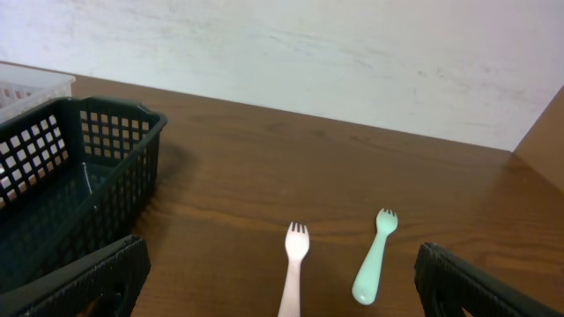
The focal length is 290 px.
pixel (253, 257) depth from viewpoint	285 millimetres
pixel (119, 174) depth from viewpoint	240 millimetres
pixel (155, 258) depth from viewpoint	266 millimetres
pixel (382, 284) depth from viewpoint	282 millimetres
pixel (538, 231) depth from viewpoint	401 millimetres
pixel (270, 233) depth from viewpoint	316 millimetres
